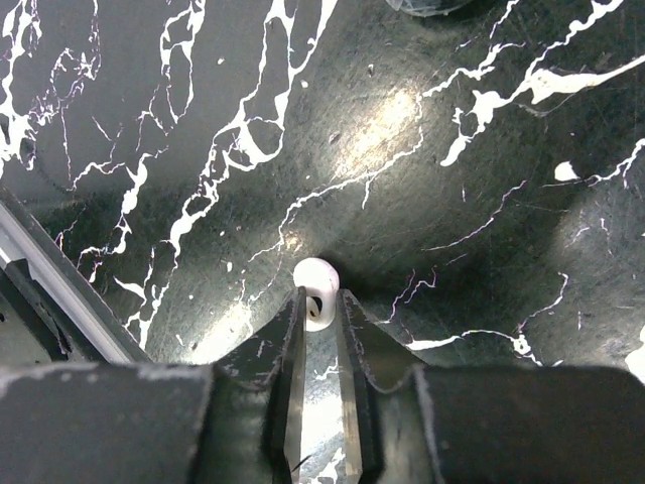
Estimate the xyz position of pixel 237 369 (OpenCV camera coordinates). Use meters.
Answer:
(-0.017, 0.024, 0.077)

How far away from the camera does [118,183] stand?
19.5 cm

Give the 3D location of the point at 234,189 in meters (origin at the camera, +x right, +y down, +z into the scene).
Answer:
(-0.039, -0.024, 0.167)

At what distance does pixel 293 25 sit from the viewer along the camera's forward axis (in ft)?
0.466

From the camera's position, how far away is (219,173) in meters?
0.169

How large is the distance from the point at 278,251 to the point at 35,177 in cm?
16.2

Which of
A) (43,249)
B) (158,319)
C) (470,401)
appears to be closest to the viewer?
(470,401)

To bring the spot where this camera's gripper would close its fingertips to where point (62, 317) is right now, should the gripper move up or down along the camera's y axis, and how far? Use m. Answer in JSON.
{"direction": "down", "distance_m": 0.025}

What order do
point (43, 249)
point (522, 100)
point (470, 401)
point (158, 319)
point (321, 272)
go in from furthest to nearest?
1. point (43, 249)
2. point (158, 319)
3. point (321, 272)
4. point (522, 100)
5. point (470, 401)

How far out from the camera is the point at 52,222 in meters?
0.224

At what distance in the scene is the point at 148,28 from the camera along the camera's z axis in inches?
6.64

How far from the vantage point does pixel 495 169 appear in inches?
4.92

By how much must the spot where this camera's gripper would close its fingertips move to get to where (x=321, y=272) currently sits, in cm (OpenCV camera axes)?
(0.0, -0.9, 0.3)

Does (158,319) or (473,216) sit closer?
(473,216)

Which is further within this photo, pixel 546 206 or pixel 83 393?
pixel 546 206

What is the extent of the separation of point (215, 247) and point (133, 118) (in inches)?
2.84

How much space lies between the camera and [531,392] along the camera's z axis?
32 mm

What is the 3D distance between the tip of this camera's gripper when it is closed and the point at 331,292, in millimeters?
4

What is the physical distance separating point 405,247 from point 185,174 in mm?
103

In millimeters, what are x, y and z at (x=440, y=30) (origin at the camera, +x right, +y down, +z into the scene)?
(36, -68, 123)

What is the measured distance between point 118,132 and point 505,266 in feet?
0.591

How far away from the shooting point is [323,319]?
15.4 cm

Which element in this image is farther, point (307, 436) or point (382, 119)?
point (307, 436)

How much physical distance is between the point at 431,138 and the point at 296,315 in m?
0.073

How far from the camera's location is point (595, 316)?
0.122 m

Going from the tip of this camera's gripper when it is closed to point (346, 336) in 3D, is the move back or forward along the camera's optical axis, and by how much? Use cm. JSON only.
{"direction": "back", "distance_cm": 5.3}

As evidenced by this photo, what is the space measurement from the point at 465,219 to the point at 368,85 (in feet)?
0.185
